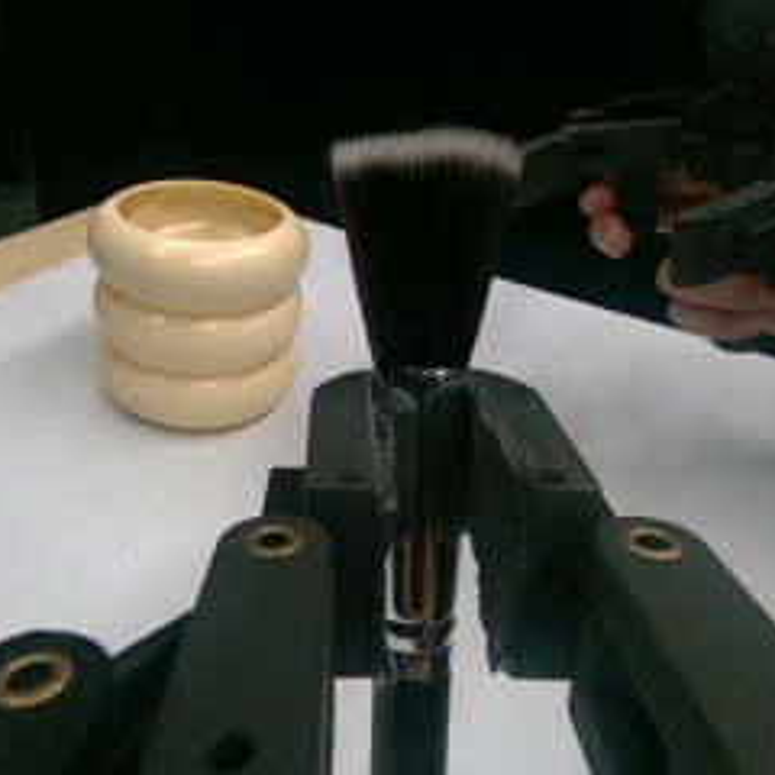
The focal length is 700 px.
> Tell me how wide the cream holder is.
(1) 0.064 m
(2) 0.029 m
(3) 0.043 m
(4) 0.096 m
(4)
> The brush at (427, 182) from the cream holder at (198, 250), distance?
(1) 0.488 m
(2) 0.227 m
(2)
